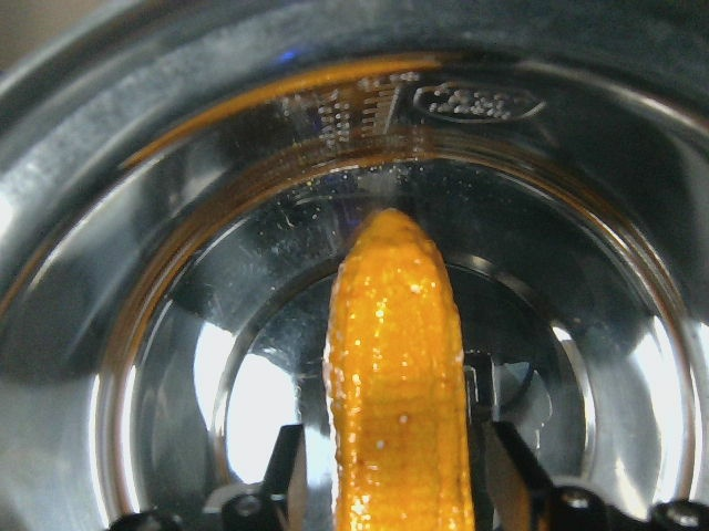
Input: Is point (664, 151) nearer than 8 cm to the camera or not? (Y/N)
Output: N.
